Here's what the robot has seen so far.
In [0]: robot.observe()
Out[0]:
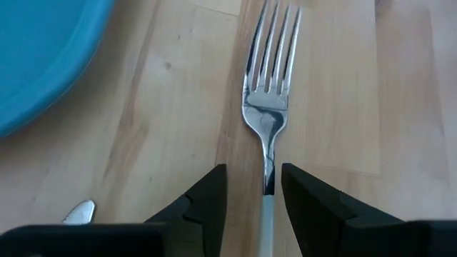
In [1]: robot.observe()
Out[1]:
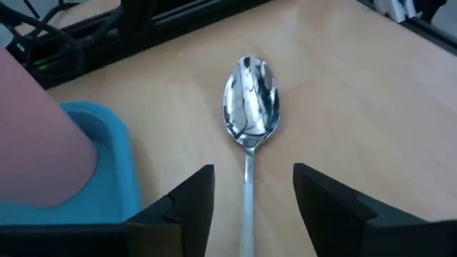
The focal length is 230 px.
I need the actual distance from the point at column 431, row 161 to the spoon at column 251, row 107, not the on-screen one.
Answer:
approximately 107 mm
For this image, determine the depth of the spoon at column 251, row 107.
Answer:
approximately 155 mm
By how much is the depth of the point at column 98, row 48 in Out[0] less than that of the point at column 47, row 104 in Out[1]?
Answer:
23 mm
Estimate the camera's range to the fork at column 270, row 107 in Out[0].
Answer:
approximately 114 mm
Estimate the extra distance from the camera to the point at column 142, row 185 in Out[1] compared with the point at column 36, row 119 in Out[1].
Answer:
approximately 30 mm
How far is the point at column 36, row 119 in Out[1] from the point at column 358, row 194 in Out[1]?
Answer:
approximately 152 mm
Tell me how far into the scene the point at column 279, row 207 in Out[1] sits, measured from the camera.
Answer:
approximately 128 mm
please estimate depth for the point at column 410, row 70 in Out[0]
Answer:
approximately 141 mm
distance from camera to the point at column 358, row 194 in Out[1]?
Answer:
approximately 73 mm
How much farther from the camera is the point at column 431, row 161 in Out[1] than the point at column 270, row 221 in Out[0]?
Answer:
23 mm
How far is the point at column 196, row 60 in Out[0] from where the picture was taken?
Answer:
approximately 115 mm
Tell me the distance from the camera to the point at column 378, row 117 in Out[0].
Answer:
approximately 129 mm
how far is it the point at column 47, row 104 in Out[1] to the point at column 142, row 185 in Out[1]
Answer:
approximately 71 mm
